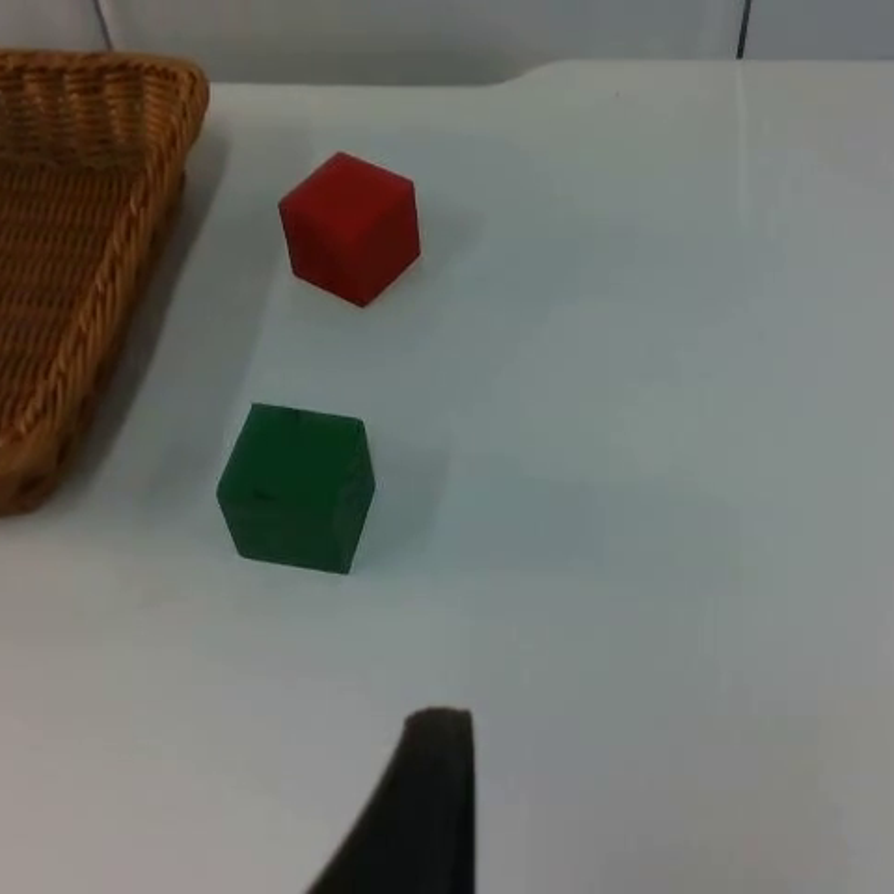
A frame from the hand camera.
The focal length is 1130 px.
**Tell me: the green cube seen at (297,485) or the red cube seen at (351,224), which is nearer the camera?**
green cube

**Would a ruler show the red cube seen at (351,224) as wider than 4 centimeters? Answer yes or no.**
yes

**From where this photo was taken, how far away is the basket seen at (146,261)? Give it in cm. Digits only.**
56

